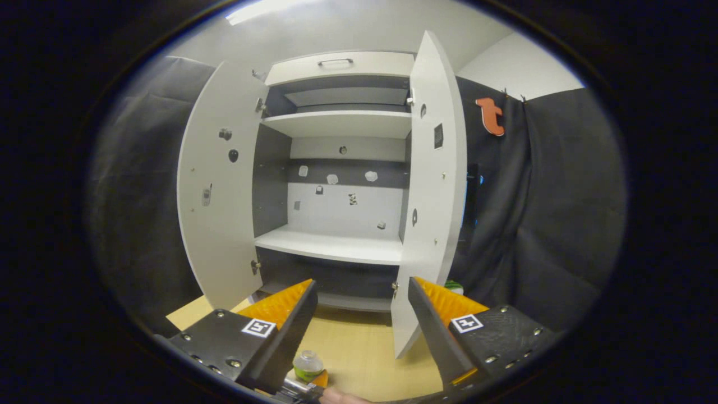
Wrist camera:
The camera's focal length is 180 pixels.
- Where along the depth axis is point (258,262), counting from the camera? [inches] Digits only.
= 20.4
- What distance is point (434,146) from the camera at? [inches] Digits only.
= 9.7
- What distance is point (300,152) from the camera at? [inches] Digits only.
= 27.9
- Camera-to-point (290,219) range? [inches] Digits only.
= 29.8
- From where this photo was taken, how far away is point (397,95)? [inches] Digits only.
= 21.1
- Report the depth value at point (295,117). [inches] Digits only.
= 17.6
